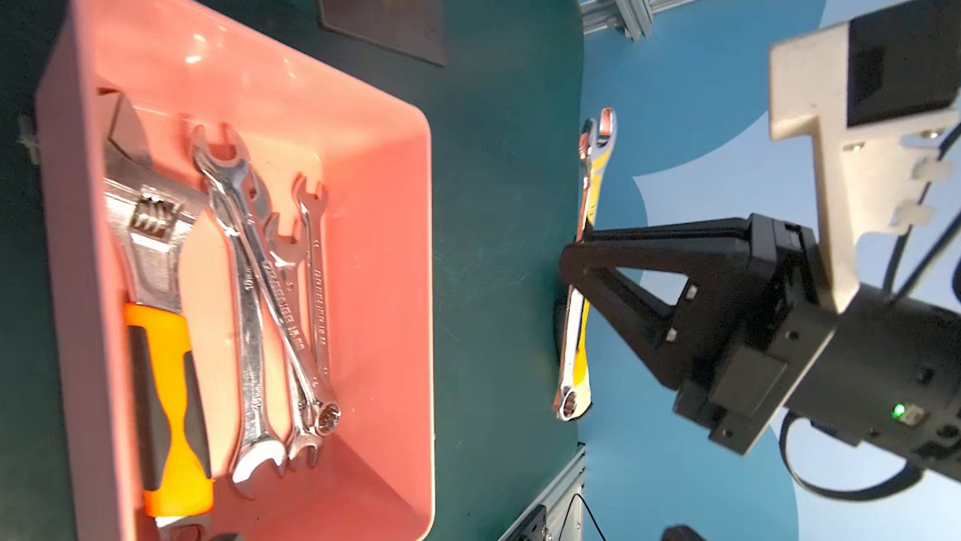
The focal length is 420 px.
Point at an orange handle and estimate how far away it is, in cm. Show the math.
Position in the image: (173, 441)
Edge pixels: (158, 309), (181, 516)
Size in pixels = sqrt((181 - 158)^2 + (516 - 309)^2) = 208 px
True size ≈ 9.2 cm
Distance from the camera = focal length * true size / size in pixels = 420 * 9.2 / 208 = 18.6 cm
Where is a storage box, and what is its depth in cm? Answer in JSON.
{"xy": [332, 522], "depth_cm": 25.0}
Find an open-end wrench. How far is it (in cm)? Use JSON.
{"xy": [261, 446], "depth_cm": 24.2}
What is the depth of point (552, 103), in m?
0.581
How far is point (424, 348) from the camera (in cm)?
25.1
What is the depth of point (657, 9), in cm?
63.4
